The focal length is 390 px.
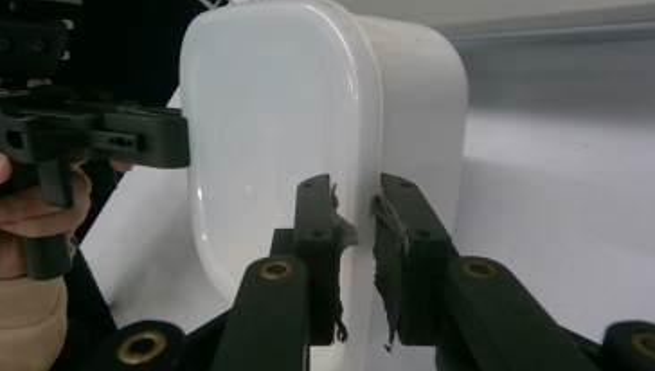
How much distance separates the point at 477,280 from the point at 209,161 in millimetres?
145

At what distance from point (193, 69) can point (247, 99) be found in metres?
0.042

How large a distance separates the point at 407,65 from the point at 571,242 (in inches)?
3.68

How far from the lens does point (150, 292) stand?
0.337 meters

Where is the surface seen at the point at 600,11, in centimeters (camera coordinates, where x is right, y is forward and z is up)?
(11.5, 16.5, 7.3)

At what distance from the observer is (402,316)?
0.077 m

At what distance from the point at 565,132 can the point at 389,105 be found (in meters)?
0.100

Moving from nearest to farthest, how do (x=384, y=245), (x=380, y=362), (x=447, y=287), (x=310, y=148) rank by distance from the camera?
(x=447, y=287) → (x=384, y=245) → (x=310, y=148) → (x=380, y=362)

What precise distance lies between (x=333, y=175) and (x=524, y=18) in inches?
5.65

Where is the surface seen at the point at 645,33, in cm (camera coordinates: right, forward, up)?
(13.1, 16.2, 6.3)

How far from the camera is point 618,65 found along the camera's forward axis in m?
0.164

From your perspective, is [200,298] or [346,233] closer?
[346,233]

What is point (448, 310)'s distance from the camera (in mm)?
69

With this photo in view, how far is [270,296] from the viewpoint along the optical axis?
6.3 centimetres

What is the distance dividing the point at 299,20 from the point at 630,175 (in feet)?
0.435

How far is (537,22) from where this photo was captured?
0.186 meters

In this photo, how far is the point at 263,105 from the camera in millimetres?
146

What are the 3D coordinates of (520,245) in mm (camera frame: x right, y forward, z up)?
(79, 161, -25)

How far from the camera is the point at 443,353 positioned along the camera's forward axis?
0.072 metres

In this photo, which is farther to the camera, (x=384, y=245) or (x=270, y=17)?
(x=270, y=17)

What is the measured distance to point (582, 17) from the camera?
0.172m

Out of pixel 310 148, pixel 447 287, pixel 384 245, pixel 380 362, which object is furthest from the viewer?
pixel 380 362

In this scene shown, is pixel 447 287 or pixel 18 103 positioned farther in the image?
pixel 18 103
